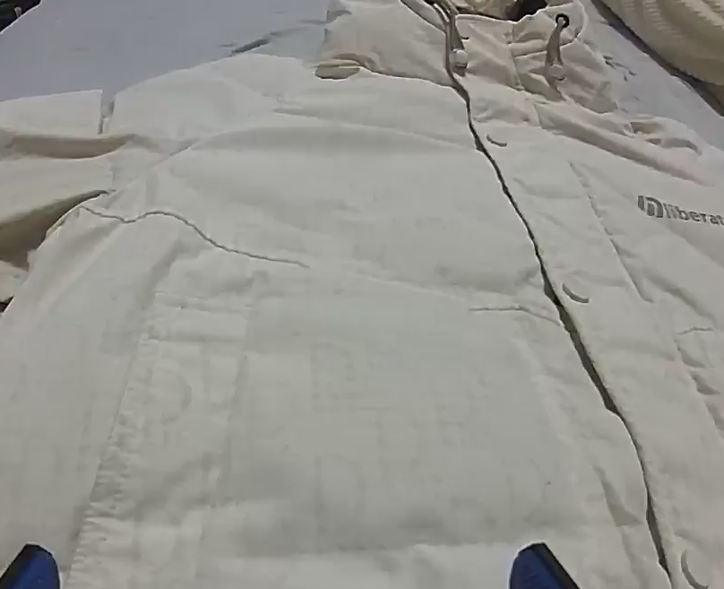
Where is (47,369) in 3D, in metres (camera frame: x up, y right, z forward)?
(-0.022, -0.102, 0.159)

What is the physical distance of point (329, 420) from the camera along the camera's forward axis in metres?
0.163

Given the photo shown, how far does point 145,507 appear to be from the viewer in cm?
13.3

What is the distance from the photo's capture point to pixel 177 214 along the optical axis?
0.238 m

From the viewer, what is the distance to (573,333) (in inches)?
9.11

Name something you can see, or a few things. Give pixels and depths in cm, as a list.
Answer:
- cream hooded coat [335, 369]: 18.1 cm

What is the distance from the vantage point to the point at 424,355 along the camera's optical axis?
194 mm

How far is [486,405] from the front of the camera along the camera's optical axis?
18.0 centimetres

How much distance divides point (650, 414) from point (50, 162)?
1.025 ft

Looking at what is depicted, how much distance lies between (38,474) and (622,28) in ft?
3.735

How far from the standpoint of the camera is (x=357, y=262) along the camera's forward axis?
0.243 meters

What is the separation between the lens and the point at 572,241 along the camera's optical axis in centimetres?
28.8

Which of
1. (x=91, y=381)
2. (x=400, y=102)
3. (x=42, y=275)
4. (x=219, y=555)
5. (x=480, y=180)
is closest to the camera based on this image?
(x=219, y=555)

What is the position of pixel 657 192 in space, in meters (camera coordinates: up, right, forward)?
(0.082, 0.213, 0.355)

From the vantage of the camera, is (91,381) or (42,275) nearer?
(91,381)

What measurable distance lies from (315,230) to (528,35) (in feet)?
0.964

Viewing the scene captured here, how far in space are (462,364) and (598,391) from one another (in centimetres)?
5.8

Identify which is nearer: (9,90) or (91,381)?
(91,381)
